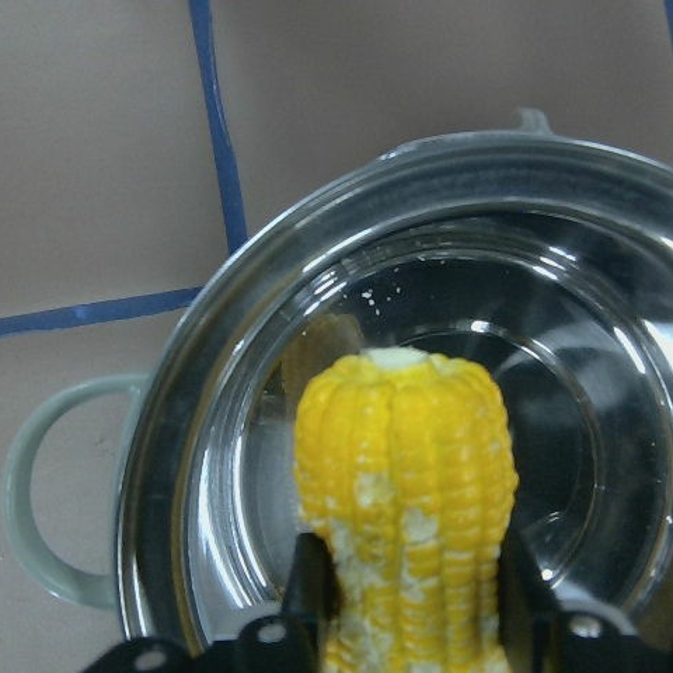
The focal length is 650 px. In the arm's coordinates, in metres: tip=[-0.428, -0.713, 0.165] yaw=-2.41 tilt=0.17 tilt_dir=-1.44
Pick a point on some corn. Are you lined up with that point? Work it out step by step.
Corn: pixel (403, 490)
Where the gripper would land: (407, 572)
Offset right in the picture ≈ -0.003 m
Offset up in the picture ≈ 0.024 m
Picture right, in the arm's axes = (cos(yaw), sin(yaw)) = (cos(-2.41), sin(-2.41)) = (-0.744, -0.668)
Picture up, in the arm's axes = (-sin(yaw), cos(yaw)) = (0.668, -0.744)
Move = offset right × picture right + offset up × picture up = -0.003 × (-0.744, -0.668) + 0.024 × (0.668, -0.744) = (0.018, -0.016) m
Goal = tip + move = (-0.428, -0.713) + (0.018, -0.016) = (-0.410, -0.729) m
Distance to move = √(0.018² + (-0.016)²) = 0.024 m
Lined up (within 0.02 m)? 0.024 ≥ 0.02, so no
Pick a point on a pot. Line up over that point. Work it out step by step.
Pot: pixel (170, 450)
Where the gripper would land: (407, 572)
Offset right in the picture ≈ -0.064 m
Offset up in the picture ≈ 0.026 m
Picture right, in the arm's axes = (cos(yaw), sin(yaw)) = (cos(-2.41), sin(-2.41)) = (-0.744, -0.668)
Picture up, in the arm's axes = (-sin(yaw), cos(yaw)) = (0.668, -0.744)
Move = offset right × picture right + offset up × picture up = -0.064 × (-0.744, -0.668) + 0.026 × (0.668, -0.744) = (0.065, 0.023) m
Goal = tip + move = (-0.428, -0.713) + (0.065, 0.023) = (-0.363, -0.690) m
Distance to move = √(0.065² + 0.023²) = 0.069 m
Already lined up (within 0.02 m)? 0.069 ≥ 0.02, so no
